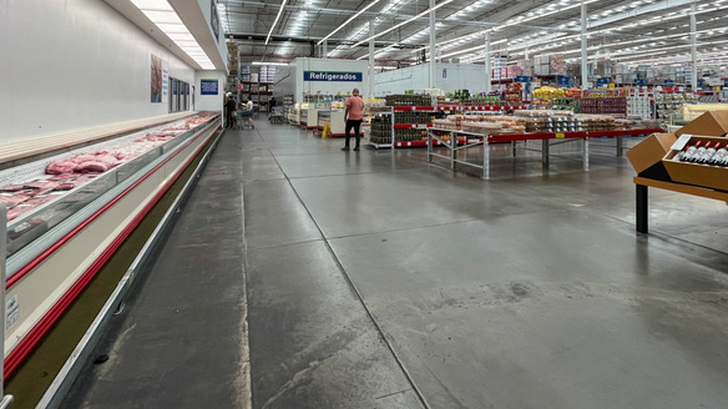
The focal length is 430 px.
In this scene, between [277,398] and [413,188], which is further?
[413,188]

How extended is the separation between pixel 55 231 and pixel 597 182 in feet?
20.4

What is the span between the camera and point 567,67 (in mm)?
17504

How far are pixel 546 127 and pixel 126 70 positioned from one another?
6756mm

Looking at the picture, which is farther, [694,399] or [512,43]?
[512,43]

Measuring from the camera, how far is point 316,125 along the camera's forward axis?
18284 millimetres

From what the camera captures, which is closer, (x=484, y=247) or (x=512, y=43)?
(x=484, y=247)

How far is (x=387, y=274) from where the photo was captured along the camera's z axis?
9.41 ft

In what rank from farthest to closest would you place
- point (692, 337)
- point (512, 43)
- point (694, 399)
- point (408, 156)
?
point (512, 43) > point (408, 156) > point (692, 337) > point (694, 399)

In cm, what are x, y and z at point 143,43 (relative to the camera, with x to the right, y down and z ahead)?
(-393, -292, 803)

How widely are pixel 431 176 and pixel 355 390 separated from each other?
213 inches

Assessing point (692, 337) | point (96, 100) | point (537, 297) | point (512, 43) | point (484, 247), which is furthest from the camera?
point (512, 43)

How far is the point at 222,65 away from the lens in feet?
46.3

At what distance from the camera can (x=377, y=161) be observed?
8851 millimetres

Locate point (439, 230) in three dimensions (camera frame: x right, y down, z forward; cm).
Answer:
(69, 23, 384)

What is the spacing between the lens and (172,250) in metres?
3.51

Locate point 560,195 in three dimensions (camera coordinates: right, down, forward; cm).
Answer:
(246, -12, 522)

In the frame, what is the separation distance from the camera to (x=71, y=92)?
193 inches

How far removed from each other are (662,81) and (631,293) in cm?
2167

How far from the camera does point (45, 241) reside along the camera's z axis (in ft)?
6.53

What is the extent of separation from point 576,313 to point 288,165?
271 inches

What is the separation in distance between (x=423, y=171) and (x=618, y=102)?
20.4 feet

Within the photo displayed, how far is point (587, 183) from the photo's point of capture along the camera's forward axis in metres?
5.95
